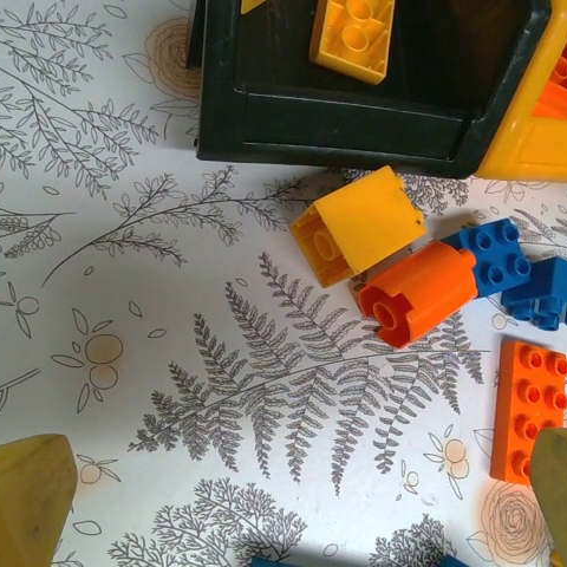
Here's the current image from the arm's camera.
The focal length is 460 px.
Q1. In a y-up frame laid over the photo, is the y component of the offset vector from the orange brick at (532, 401) toward the yellow lego at (362, 223) positive or negative?
A1. positive

Q2. Which side of the orange brick at (532, 401) would I tap, left or right as seen in the image, to move it closer to the yellow lego at (362, 223)?
A2. right

Q3. Suppose a straight sweep across the picture passes the orange brick at (532, 401) and then the yellow lego at (362, 223). Does it end on the left or right side?
A3. left

Q4. Viewing this photo on a small screen that starts at the top and scrolls down, which of the yellow lego at (362, 223) or the orange brick at (532, 401) comes into view first?
A4. the yellow lego

